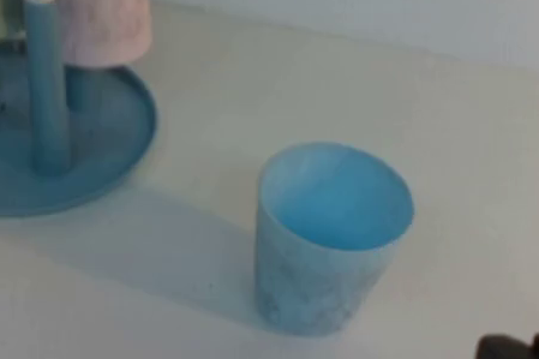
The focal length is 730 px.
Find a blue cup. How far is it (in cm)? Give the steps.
Location: (336, 209)
Edge pixels: (330, 332), (338, 144)
Span in the image = √((338 − 330)² + (332 − 144)²) = 188 px
Actual span ≈ 10.2 cm
Distance from the camera = focal length × actual span ÷ span in the image = 730 × 10.2 ÷ 188 = 39.6 cm
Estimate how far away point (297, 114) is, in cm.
54.4
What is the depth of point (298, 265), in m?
0.351
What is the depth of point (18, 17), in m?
0.465
